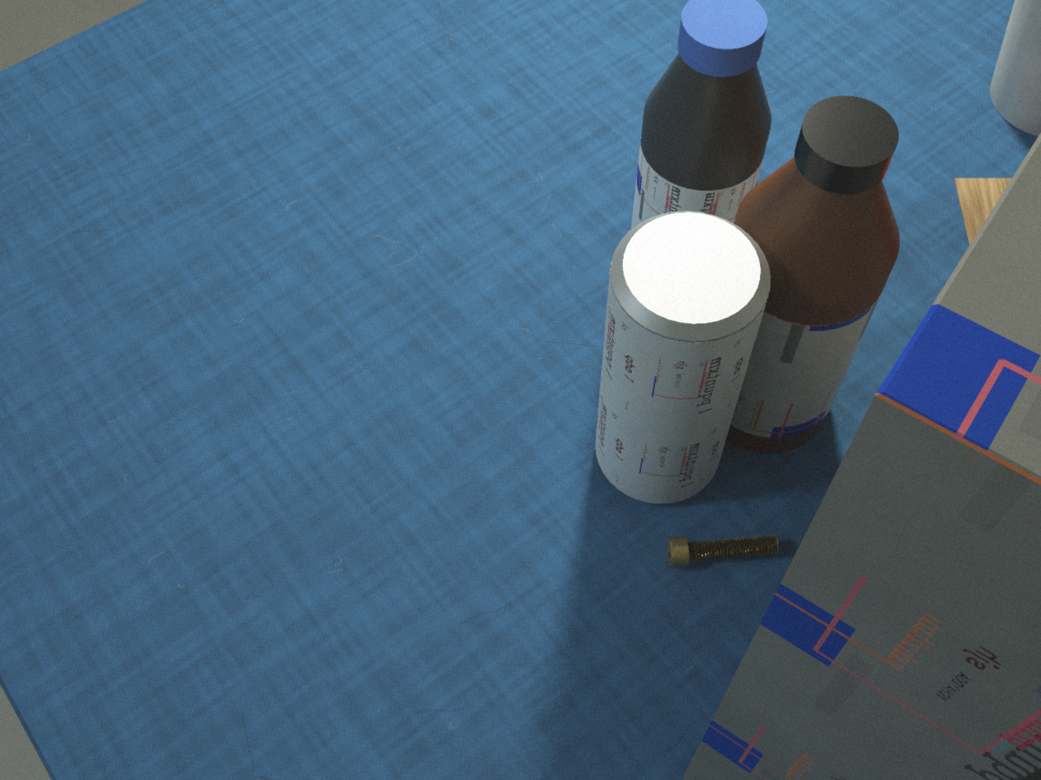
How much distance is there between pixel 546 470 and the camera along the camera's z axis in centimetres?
48.7

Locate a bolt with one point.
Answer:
(718,549)

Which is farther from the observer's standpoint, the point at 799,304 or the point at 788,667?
the point at 799,304

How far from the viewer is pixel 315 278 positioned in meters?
0.540

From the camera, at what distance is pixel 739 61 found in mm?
399

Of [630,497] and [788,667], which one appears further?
[630,497]

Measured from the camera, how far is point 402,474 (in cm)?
48.7

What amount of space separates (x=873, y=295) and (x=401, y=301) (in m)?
0.224

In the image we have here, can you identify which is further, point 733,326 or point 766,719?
point 733,326

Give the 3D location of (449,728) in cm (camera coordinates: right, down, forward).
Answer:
(-2.7, 12.9, 43.3)

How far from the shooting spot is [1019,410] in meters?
0.165

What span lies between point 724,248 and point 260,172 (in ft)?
0.937

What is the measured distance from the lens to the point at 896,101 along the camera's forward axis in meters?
0.590

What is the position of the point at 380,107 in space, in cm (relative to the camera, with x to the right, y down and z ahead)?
(-7.3, -14.8, 59.5)

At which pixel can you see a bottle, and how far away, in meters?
[816, 269], 0.383 meters

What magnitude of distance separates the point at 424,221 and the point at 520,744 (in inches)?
10.02

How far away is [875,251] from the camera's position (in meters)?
0.384

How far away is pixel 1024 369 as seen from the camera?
0.168m

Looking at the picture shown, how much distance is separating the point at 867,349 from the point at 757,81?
0.498ft
